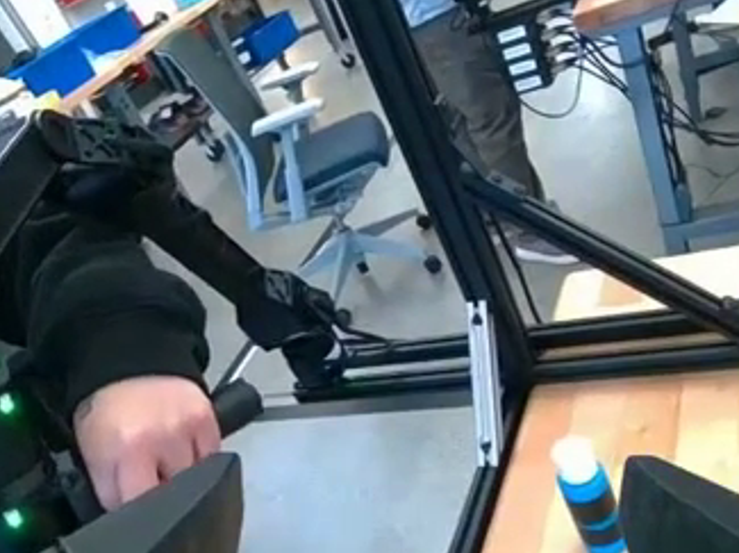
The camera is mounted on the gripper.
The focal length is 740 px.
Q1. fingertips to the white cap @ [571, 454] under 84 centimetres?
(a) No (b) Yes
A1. b

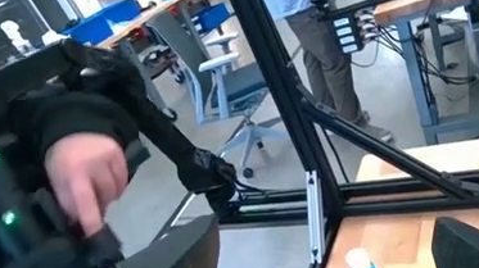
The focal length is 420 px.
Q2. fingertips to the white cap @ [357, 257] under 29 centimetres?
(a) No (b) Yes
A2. a

